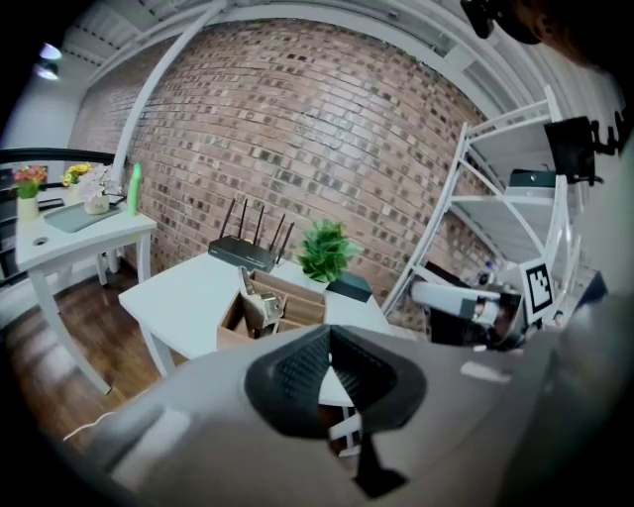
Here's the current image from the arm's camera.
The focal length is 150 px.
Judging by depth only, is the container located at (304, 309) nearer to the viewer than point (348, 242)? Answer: yes
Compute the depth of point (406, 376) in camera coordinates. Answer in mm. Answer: 40 millimeters
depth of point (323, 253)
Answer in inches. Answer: 17.5 inches
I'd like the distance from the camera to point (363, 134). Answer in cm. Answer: 60.5 centimeters
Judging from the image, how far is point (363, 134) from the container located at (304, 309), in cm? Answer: 80.3 centimeters
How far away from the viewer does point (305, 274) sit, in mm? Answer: 470 millimeters
